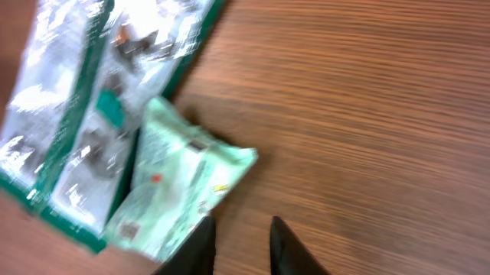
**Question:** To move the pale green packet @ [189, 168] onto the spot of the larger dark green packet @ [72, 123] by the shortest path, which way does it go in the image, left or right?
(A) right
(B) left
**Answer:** B

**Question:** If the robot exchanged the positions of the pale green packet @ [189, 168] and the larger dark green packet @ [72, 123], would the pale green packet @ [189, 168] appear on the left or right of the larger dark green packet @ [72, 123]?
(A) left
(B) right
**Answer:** A

